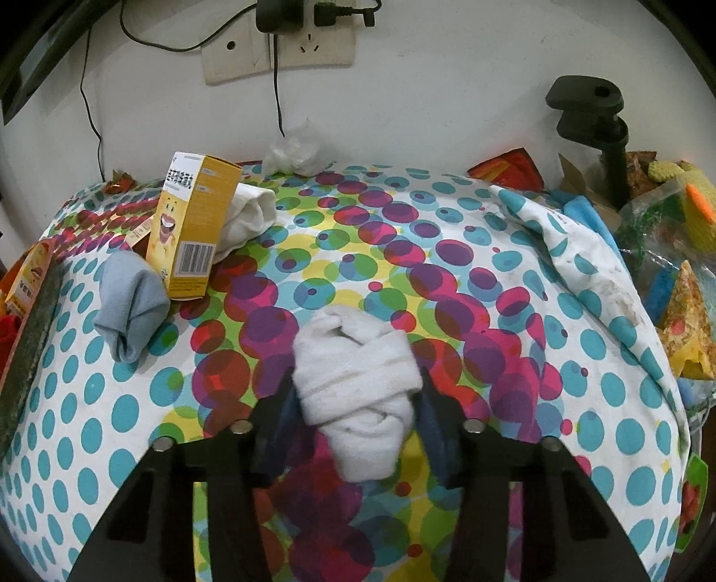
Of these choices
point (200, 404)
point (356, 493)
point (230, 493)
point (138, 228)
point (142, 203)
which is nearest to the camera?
point (230, 493)

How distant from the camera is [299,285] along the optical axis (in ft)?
0.544

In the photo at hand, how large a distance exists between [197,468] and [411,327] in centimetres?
12.0

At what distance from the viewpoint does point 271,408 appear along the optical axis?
0.289ft

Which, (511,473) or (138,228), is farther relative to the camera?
(138,228)

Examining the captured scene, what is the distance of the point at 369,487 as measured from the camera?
0.096m

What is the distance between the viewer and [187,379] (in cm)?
12.5

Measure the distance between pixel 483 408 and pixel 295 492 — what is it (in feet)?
0.306

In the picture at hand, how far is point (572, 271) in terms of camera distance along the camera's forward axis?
0.498 ft

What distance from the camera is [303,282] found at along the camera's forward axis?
16.8 centimetres

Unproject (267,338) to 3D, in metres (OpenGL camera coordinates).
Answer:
(-0.048, -0.018, -0.143)

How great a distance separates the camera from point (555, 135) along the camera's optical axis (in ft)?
0.668

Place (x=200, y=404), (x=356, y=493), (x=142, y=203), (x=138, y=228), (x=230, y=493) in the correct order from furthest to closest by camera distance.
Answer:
(x=142, y=203)
(x=138, y=228)
(x=200, y=404)
(x=356, y=493)
(x=230, y=493)

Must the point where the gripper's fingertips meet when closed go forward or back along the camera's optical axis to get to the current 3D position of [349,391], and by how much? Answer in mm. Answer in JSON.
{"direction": "back", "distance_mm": 34}

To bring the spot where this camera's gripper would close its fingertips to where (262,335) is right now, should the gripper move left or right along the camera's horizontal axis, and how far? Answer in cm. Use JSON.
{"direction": "left", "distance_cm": 5.3}

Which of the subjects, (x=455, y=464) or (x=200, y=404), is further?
(x=200, y=404)

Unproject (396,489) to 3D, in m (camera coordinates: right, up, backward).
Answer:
(0.016, -0.077, -0.095)

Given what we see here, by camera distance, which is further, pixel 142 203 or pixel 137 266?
pixel 142 203

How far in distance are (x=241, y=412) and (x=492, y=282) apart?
0.168 metres

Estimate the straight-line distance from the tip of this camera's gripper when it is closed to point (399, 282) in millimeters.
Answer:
67

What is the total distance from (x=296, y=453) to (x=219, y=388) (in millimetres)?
52

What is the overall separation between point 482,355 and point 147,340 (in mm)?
190

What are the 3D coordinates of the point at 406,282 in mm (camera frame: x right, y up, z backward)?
(30, 13, -167)

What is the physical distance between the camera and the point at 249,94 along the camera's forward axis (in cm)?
22.1

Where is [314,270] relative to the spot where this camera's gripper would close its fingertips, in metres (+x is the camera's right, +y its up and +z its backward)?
(-0.029, 0.058, -0.045)

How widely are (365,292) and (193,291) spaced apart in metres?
0.107

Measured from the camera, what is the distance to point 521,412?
101mm
